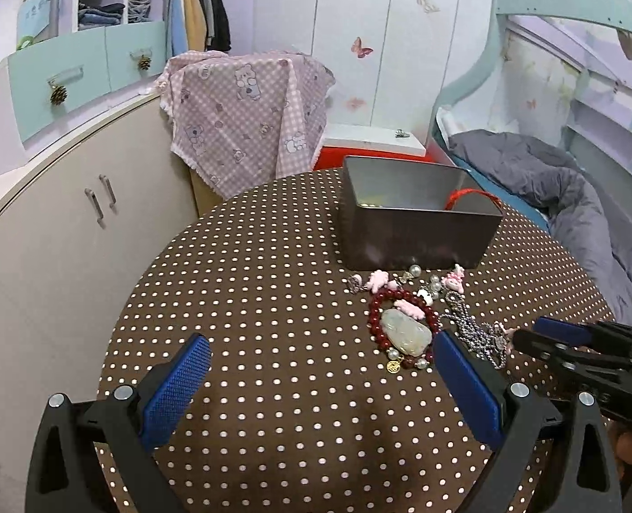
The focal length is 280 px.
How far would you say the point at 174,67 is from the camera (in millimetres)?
733

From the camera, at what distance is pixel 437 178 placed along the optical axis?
279mm

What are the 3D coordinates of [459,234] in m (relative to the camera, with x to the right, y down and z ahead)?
(0.125, -0.019, 0.220)

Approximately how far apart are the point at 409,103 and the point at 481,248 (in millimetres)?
1549

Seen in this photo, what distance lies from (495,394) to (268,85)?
0.96 m

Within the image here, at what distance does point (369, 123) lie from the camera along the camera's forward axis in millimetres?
1532

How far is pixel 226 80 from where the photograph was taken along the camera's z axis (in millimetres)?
769

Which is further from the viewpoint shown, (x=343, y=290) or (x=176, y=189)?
(x=176, y=189)

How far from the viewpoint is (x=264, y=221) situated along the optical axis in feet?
0.95

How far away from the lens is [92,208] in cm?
53.0

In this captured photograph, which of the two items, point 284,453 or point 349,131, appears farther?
point 349,131

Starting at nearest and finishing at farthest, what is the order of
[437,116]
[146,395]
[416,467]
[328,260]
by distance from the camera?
[146,395]
[416,467]
[328,260]
[437,116]

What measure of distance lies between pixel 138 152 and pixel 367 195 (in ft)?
2.53

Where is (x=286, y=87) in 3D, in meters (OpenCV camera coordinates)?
(-0.099, -0.550, 0.779)

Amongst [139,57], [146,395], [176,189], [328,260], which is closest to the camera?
[146,395]

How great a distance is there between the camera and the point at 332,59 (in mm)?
1268

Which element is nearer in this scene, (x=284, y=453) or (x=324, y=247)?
(x=284, y=453)

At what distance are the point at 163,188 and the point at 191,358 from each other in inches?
38.71

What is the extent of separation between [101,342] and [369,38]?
5.914 ft

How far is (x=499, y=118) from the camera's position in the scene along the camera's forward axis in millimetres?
1368

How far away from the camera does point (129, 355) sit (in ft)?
0.55

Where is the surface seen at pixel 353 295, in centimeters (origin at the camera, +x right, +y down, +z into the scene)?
(3.1, 3.2, 22.4)

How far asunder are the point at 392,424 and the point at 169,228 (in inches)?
41.52
